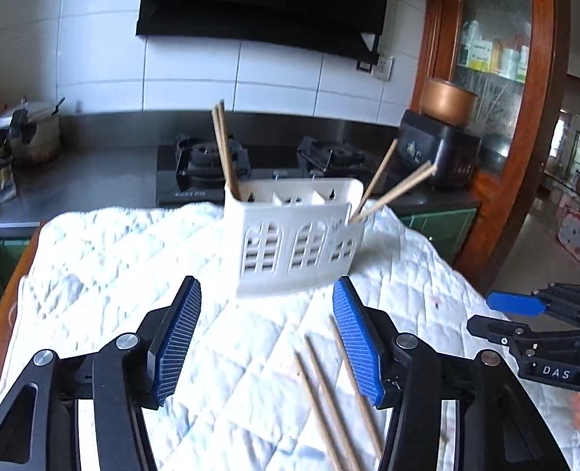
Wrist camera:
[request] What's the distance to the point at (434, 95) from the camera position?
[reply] 0.896 metres.
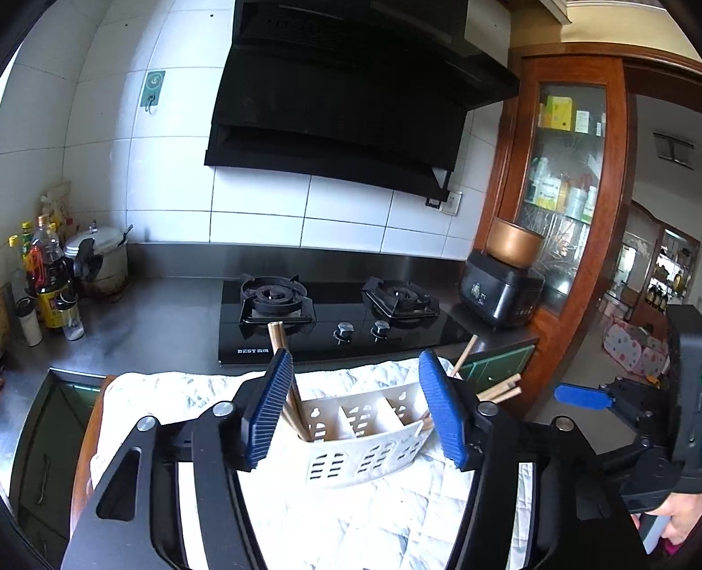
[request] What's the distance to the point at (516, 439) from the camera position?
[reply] 0.064 metres.
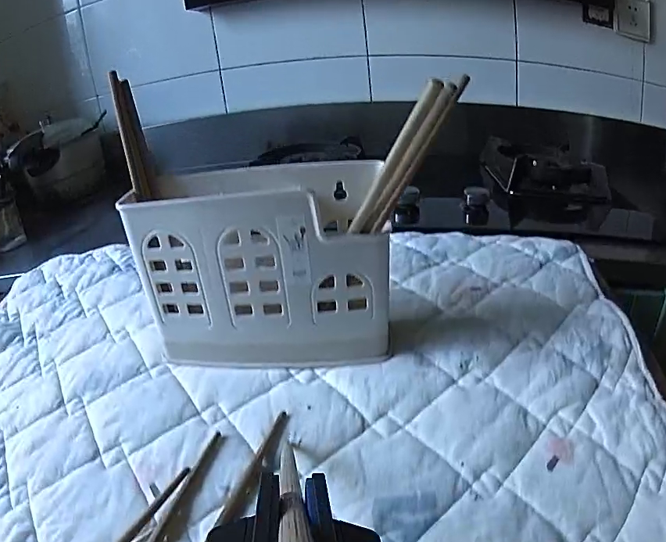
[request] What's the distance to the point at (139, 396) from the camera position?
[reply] 0.349 metres.
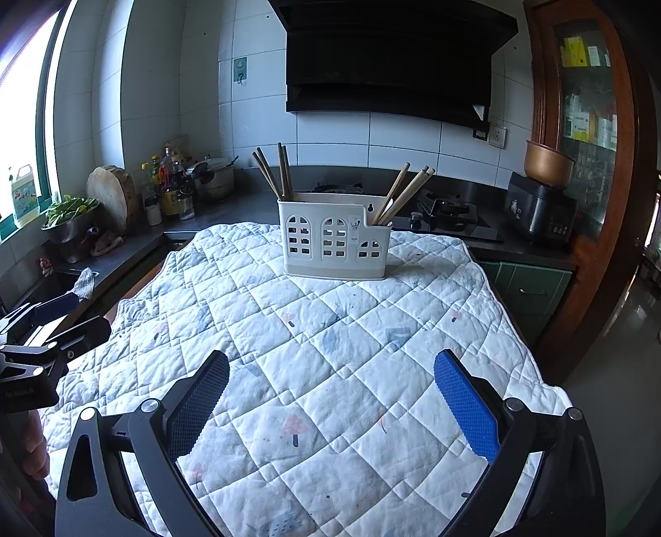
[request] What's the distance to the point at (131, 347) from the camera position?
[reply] 0.303 metres.
